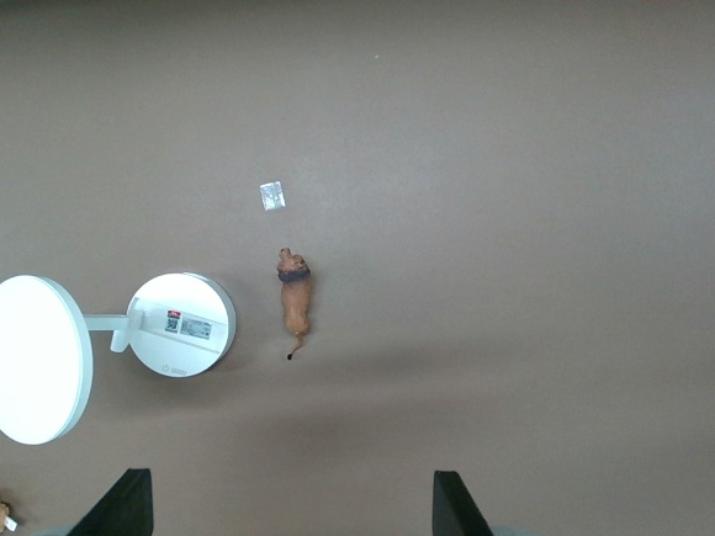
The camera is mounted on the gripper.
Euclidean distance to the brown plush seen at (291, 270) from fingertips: 0.333 m.
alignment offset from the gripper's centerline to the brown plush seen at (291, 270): Left by 0.023 m, then up by 0.065 m.
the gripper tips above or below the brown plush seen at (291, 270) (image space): Below.
